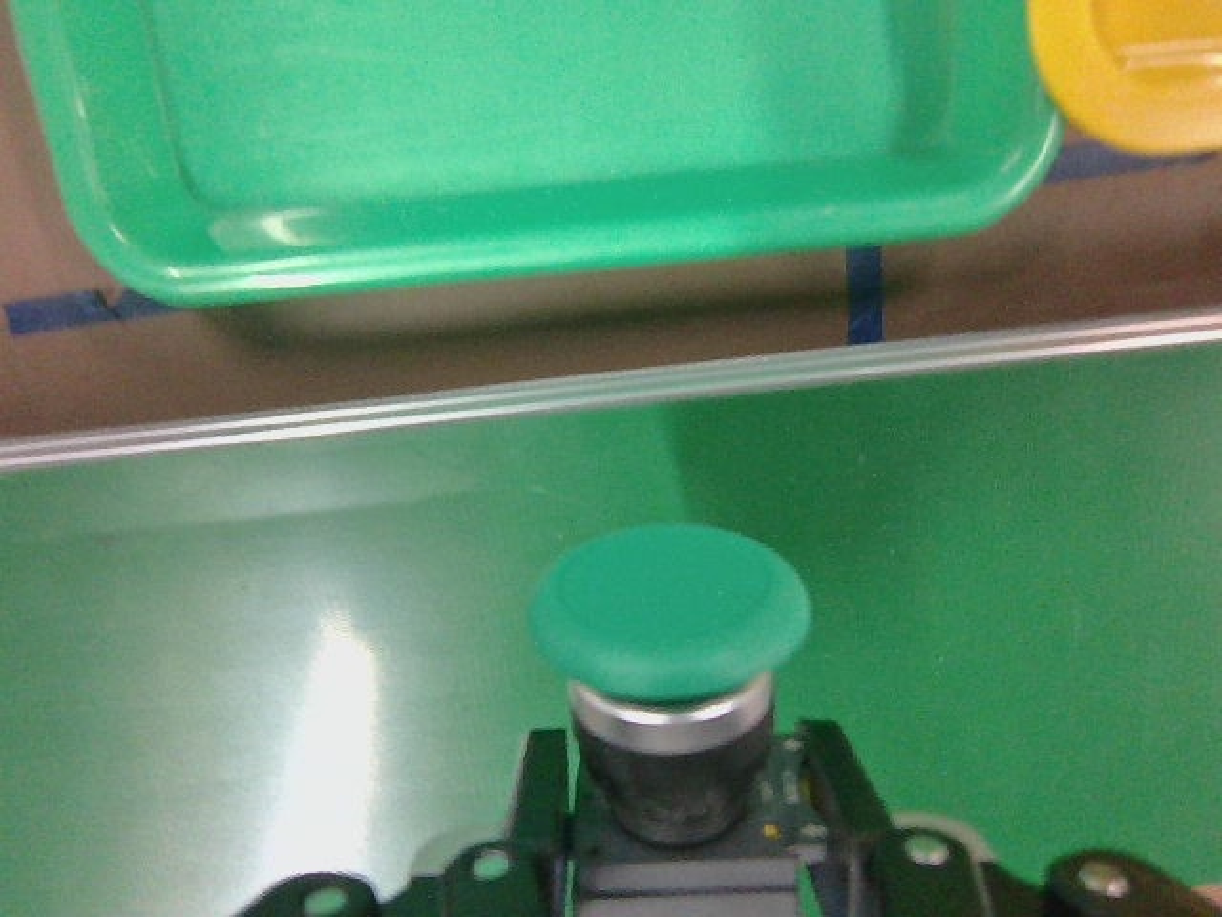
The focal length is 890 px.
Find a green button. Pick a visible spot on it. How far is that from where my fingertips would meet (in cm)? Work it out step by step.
Where the fingertips would meet: pixel (680, 778), depth ≈ 16.0 cm
Green button: pixel (655, 612), depth ≈ 12.8 cm
Ahead = object depth - fingertip depth = 12.8 - 16.0 = -3.2 cm
Right of the fingertips ≈ -0.6 cm
Down from the fingertips ≈ -3.6 cm
Total distance = sqrt(ahead^2 + right^2 + down^2) = sqrt((-3.2)^2 + (-0.6)^2 + (-3.6)^2) = 4.9 cm
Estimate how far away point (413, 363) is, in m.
0.263
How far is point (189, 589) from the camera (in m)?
0.211
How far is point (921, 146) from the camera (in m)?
0.237
